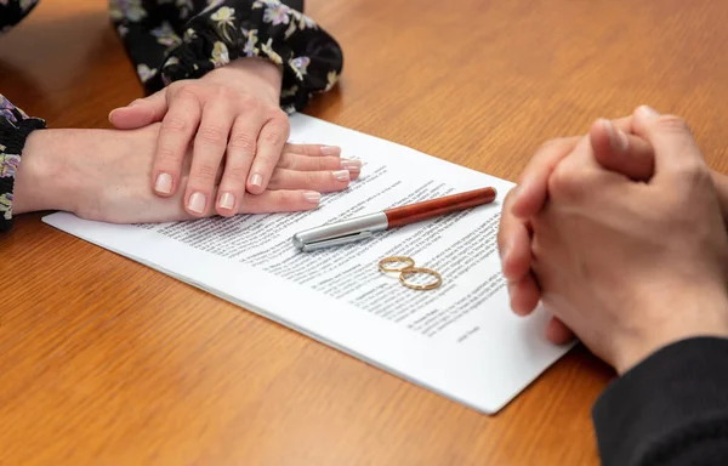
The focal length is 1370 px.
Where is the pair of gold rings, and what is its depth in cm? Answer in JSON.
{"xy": [410, 272], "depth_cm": 74.0}
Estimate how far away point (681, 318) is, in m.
0.643
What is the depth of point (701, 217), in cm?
66.3
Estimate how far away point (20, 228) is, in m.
0.810
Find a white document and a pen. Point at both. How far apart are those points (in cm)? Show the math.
White document: pixel (350, 278), depth ≈ 73.6 cm
Pen: pixel (388, 219), depth ≈ 77.5 cm
Gap across the image ≈ 3.9 cm
Depth gap = 77.5 − 73.6 = 3.9 cm
Total distance = √(gap across the image² + depth gap²) = √(3.9² + 3.9²) = 5.5 cm
